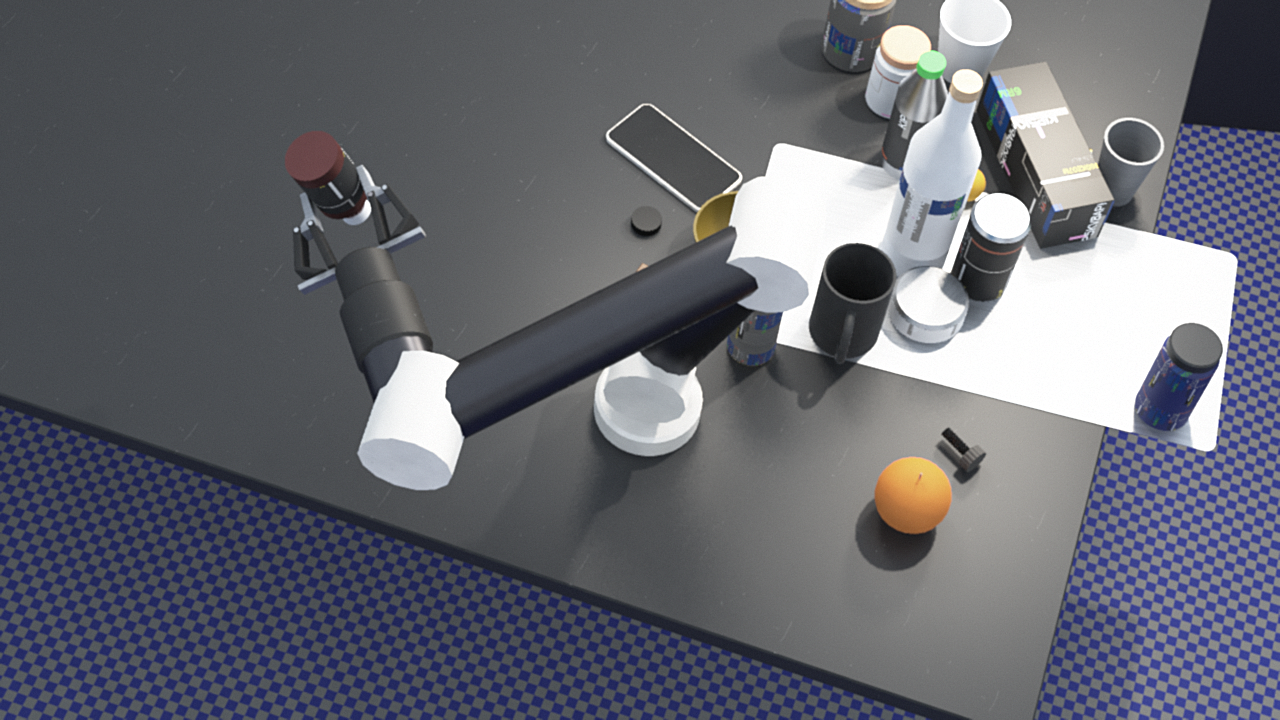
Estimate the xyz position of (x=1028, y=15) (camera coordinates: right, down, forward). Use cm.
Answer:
(47.8, -42.4, 256.9)

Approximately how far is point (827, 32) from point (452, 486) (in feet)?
2.41

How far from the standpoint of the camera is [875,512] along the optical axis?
2.18 metres

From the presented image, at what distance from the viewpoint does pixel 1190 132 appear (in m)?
3.34

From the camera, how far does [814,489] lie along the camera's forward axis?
2.19m

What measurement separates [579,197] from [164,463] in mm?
848

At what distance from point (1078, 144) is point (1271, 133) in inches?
43.87

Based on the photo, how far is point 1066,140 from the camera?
2.37 metres

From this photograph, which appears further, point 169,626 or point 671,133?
point 169,626

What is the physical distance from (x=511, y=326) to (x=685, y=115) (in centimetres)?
36.1

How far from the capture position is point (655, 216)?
7.708 feet

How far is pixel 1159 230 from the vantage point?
127.10 inches

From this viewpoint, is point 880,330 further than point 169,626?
No

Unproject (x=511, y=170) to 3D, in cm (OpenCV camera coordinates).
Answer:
(-14.7, -21.6, 238.4)

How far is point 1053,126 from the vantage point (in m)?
2.38

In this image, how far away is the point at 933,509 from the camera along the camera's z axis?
211.8 centimetres

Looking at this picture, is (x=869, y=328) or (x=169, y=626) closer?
(x=869, y=328)
